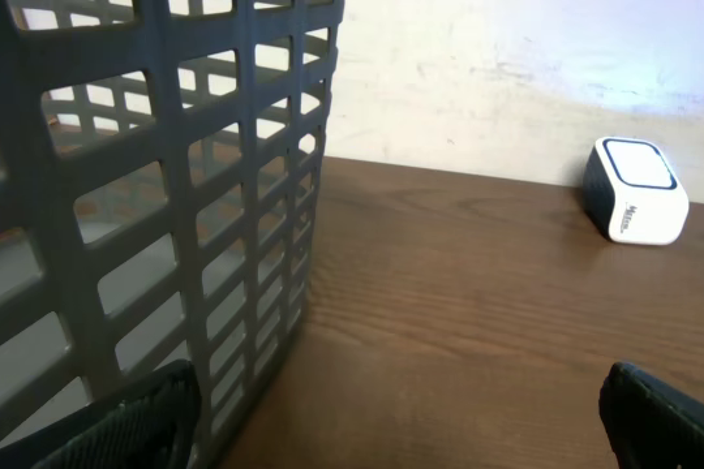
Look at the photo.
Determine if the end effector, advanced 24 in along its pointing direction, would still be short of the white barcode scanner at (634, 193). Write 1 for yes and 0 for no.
0
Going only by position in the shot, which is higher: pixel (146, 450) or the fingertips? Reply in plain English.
The fingertips are higher in the shot.
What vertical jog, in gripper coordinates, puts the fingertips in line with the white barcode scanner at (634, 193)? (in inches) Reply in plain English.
Move 3.4 in down.
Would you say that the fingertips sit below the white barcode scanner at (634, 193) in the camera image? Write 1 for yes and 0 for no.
1.
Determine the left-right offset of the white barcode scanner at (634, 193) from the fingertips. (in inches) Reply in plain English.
Approximately 10.1 in to the right.
